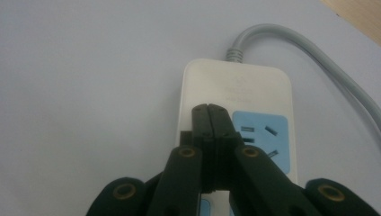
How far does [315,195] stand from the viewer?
0.054m

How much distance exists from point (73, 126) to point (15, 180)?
0.148ft

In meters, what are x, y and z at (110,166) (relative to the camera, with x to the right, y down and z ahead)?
(-0.052, 0.039, 0.129)

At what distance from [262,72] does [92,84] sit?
0.394 ft

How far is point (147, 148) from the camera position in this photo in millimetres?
134

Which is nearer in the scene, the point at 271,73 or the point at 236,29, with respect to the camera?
the point at 271,73

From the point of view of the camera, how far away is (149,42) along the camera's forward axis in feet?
0.519

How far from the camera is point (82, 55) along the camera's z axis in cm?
14.9

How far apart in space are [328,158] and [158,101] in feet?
0.439

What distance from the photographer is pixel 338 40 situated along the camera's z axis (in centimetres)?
17.7

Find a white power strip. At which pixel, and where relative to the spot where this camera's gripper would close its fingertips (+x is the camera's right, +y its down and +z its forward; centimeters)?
(233, 94), offset (1.8, -1.4, 0.7)

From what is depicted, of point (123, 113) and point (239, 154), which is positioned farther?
point (123, 113)

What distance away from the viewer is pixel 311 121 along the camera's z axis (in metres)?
0.152

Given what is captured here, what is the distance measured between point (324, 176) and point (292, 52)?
0.333 ft

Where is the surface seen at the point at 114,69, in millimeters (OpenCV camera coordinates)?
(-58, -29, 148)

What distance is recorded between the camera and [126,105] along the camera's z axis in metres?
0.142

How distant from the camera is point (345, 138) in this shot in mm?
151

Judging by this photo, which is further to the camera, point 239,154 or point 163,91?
point 163,91
